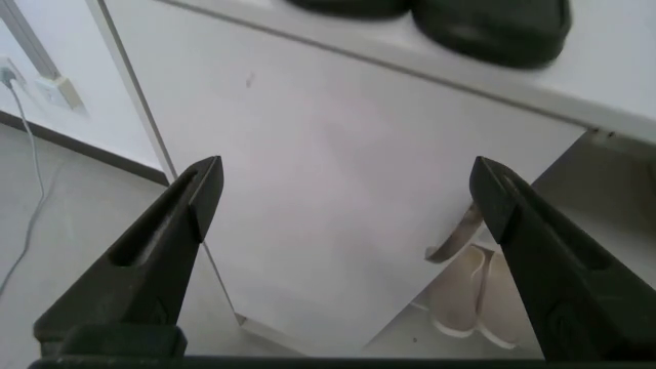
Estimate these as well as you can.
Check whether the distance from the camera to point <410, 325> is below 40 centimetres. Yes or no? no
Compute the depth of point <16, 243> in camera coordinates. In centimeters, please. It's 97.5 centimetres away.
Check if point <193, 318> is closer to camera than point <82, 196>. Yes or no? yes
